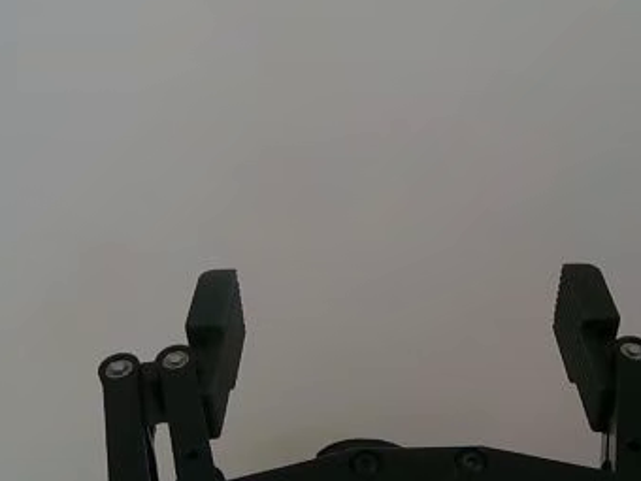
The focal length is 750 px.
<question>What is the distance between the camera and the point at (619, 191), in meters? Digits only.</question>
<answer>0.413</answer>
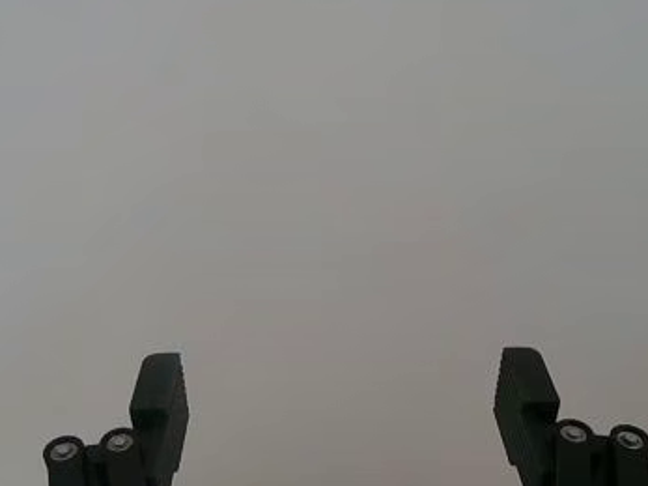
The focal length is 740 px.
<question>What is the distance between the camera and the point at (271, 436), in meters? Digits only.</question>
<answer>0.401</answer>
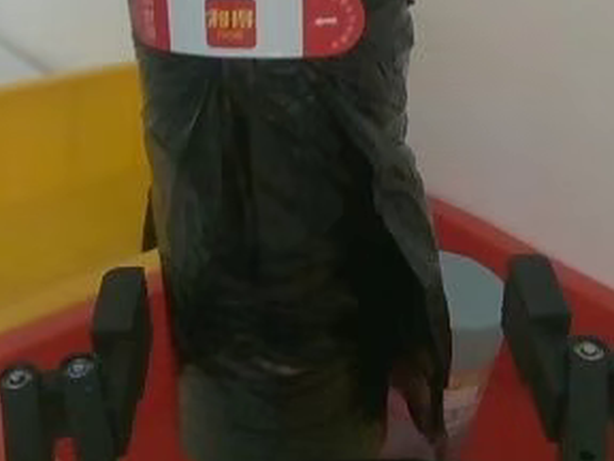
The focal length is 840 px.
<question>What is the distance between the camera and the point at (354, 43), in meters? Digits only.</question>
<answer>0.120</answer>
